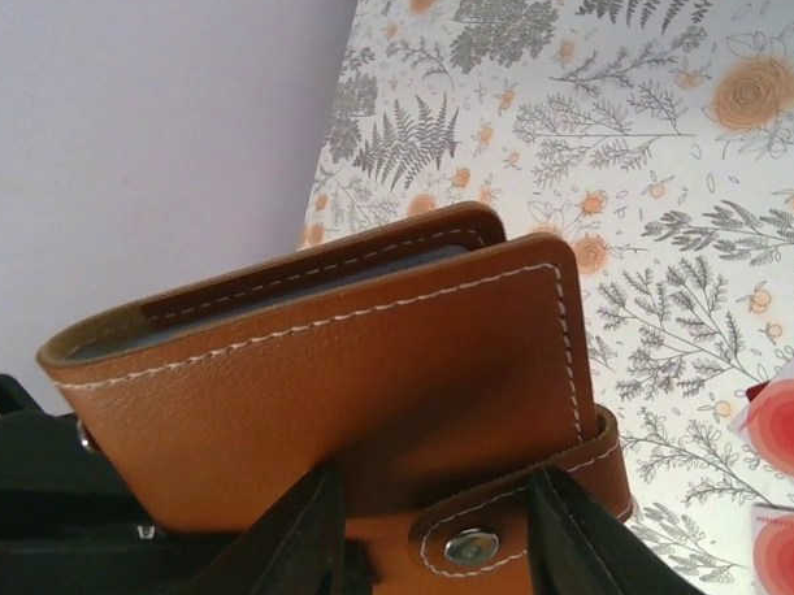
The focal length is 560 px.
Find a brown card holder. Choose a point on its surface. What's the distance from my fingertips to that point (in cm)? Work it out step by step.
Where the fingertips would meet: at (442, 498), depth ≈ 9.5 cm
Brown card holder: at (377, 356), depth ≈ 8.0 cm
Forward = object depth - fingertip depth = 8.0 - 9.5 = -1.5 cm
Right of the fingertips ≈ -1.0 cm
Down from the fingertips ≈ -2.6 cm
Total distance = √(forward² + right² + down²) = √((-1.5)² + (-1.0)² + (-2.6)²) = 3.2 cm
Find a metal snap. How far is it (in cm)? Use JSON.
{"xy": [472, 547], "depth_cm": 9.7}
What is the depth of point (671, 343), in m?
0.361
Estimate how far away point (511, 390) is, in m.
0.086
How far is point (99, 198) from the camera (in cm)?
56.4
